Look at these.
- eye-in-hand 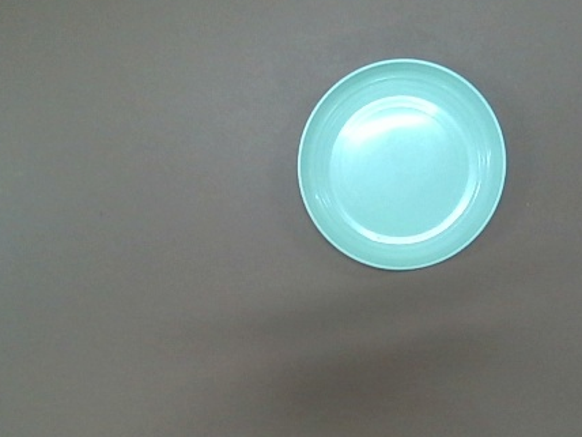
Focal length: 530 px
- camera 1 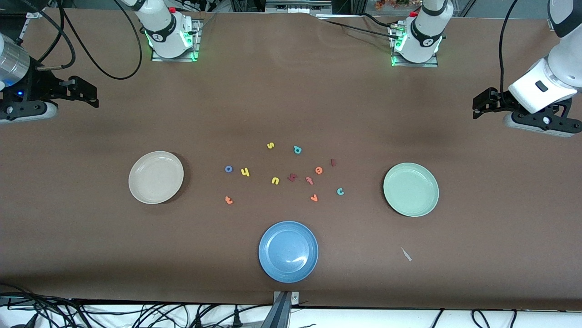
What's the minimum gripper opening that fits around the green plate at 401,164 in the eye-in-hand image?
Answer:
I'd estimate 19.8 centimeters.
